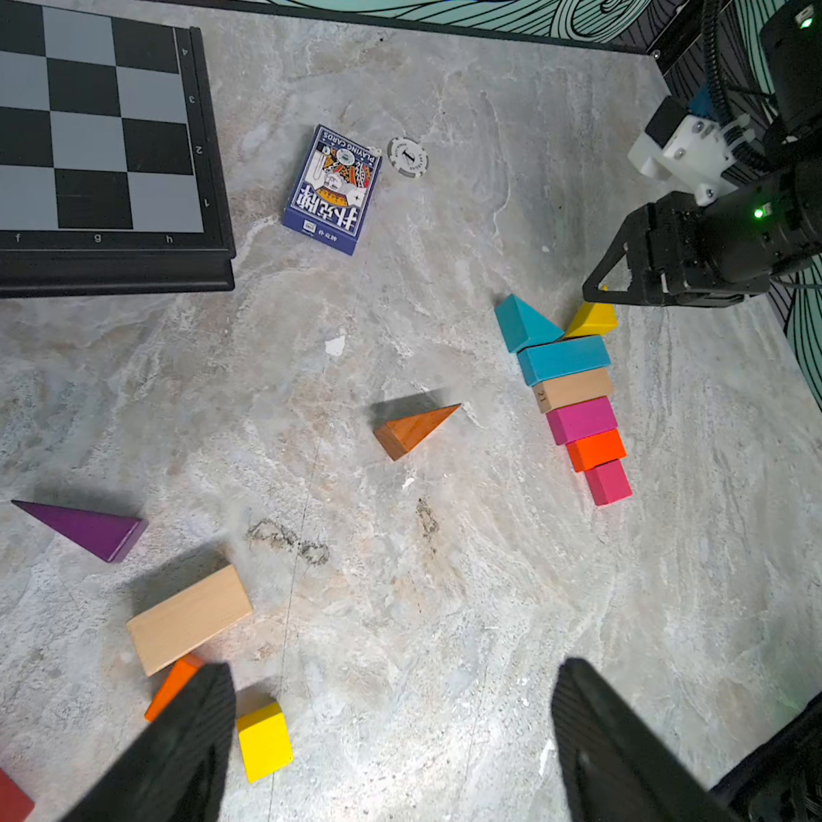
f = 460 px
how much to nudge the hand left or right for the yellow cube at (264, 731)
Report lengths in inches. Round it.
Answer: left by 3
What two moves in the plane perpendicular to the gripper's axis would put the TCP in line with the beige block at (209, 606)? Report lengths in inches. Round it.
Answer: left by 4 and down by 4
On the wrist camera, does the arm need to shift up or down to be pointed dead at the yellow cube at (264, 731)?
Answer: down
